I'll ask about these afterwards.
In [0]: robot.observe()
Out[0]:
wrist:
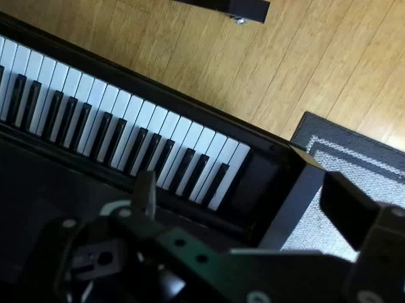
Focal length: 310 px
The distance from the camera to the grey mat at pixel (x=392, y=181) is 1.39m.
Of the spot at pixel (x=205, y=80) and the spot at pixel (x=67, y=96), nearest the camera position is the spot at pixel (x=67, y=96).
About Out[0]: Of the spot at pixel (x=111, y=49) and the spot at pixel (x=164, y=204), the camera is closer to the spot at pixel (x=164, y=204).
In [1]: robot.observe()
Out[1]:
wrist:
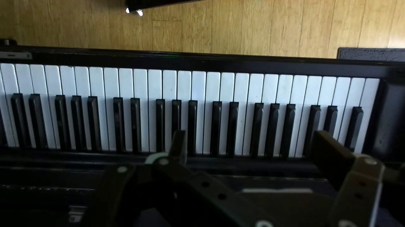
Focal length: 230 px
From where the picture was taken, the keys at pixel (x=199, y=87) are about 0.38m away.
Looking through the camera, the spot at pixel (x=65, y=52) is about 0.39m away.
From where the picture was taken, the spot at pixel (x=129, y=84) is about 0.38m away.
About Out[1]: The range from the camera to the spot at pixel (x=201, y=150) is 0.41m.
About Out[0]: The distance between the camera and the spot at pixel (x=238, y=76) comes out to 1.25m.
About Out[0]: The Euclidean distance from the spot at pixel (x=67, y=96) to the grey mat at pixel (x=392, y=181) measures 1.37m.
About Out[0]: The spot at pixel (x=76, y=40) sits 1.19m from the camera.
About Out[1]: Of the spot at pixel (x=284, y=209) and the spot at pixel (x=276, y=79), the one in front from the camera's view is the spot at pixel (x=284, y=209).
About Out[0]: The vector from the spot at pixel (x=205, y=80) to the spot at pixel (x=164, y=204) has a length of 0.79m.
